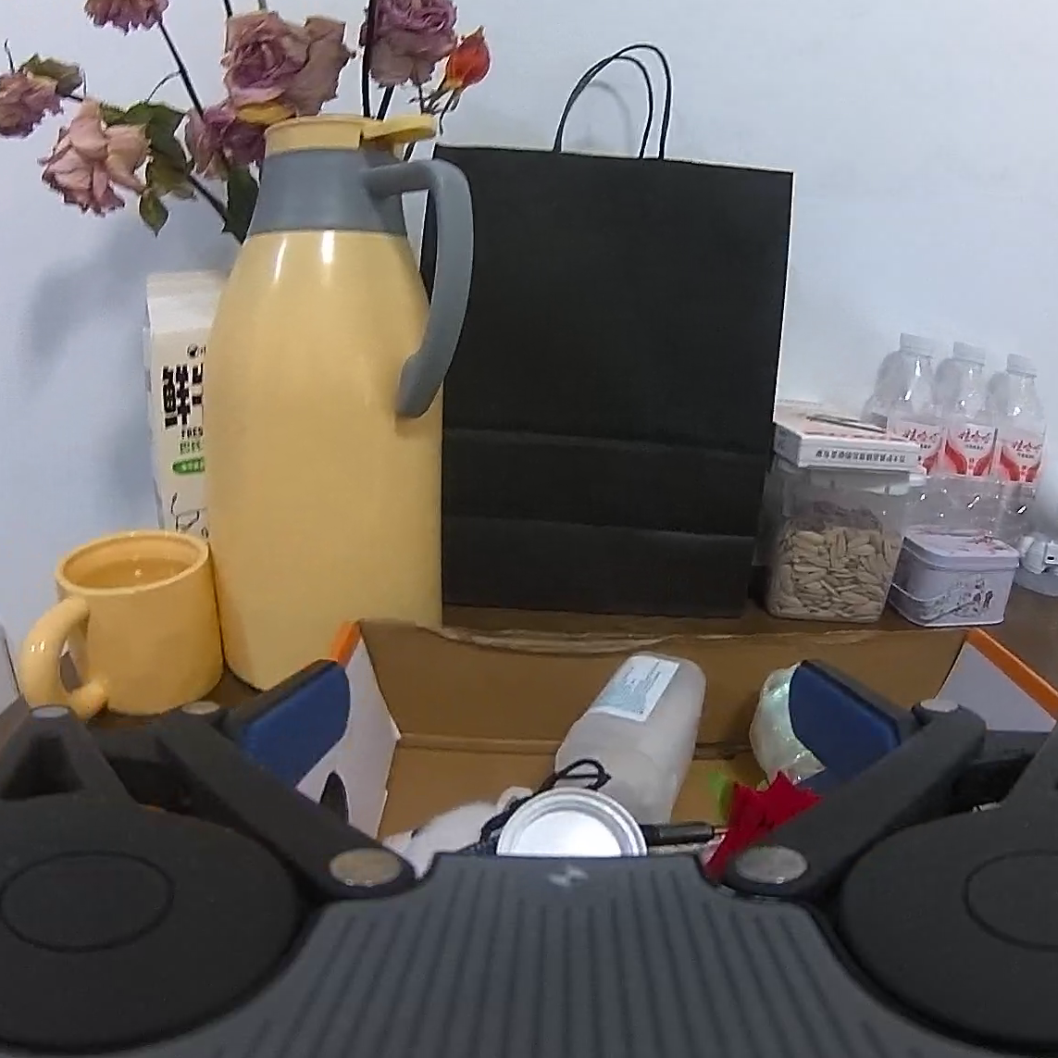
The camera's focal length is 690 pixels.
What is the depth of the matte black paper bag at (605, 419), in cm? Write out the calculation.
Physical size ≈ 32.5 cm
Edges: (600, 613), (614, 156)
Size in the image = √((614 − 600)² + (613 − 156)²) = 457 px
Distance = focal length × physical size / size in the image = 690 × 32.5 / 457 = 49.1 cm
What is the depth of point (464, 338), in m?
0.461
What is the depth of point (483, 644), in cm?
31.1
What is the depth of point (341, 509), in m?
0.333
